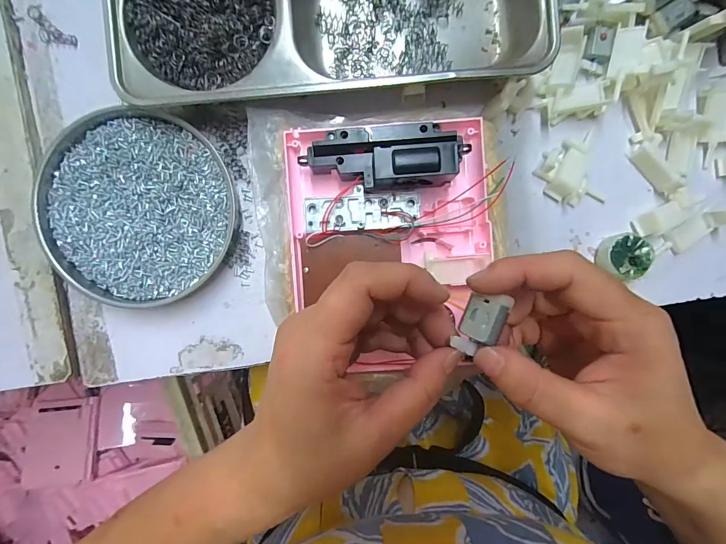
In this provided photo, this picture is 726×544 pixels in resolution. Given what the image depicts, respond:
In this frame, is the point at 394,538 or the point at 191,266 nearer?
the point at 394,538

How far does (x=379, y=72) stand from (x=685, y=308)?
0.612m

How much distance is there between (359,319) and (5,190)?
0.966 feet

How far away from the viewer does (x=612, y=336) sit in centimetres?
15.6

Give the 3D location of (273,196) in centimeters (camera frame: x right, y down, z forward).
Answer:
(-6.0, -5.1, 24.6)

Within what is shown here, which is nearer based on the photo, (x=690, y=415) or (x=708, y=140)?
(x=690, y=415)

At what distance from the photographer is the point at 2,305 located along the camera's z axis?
0.892ft

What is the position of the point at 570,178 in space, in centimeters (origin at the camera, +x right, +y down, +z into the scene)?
(15.5, -7.0, 27.3)

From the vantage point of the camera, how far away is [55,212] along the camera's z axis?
258 millimetres

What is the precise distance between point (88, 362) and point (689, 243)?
474 millimetres

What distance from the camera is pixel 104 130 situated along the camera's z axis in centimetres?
25.7

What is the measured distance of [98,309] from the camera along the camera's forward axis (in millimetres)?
281

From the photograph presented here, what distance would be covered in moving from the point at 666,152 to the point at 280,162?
29.0cm

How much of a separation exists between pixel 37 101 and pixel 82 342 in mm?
183

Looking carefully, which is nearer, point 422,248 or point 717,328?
point 422,248

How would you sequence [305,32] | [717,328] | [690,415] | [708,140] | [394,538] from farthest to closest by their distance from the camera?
[717,328]
[708,140]
[305,32]
[394,538]
[690,415]

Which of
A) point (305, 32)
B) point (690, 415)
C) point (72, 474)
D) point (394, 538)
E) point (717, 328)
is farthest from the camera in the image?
point (72, 474)

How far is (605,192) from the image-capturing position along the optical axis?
281 mm

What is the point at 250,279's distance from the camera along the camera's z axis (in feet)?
0.922

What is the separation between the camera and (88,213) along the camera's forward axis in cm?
26.2

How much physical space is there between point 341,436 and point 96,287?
8.70 inches

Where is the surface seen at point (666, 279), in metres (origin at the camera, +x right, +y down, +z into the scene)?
(0.237, 0.006, 0.286)

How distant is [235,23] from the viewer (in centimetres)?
23.5
